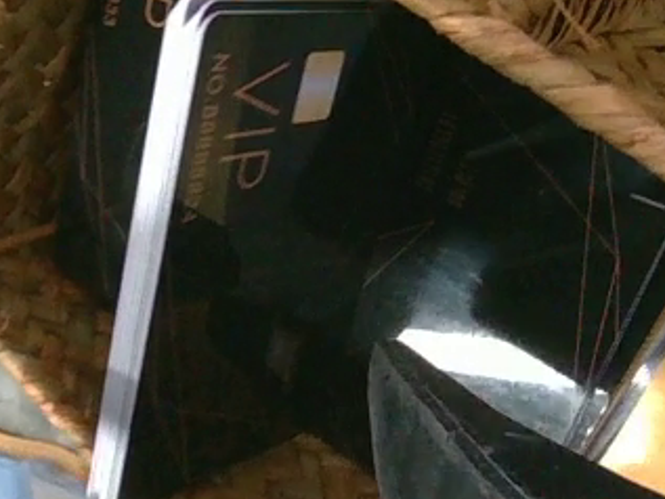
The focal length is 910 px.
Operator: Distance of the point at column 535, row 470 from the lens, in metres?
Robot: 0.092 metres
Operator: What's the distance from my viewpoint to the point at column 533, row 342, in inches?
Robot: 6.4 inches
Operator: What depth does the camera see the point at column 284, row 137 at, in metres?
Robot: 0.135 metres
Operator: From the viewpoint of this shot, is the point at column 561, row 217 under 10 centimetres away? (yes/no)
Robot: no
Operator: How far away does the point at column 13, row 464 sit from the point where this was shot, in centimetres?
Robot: 27.2 centimetres
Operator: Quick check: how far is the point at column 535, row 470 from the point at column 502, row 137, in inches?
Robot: 2.9 inches
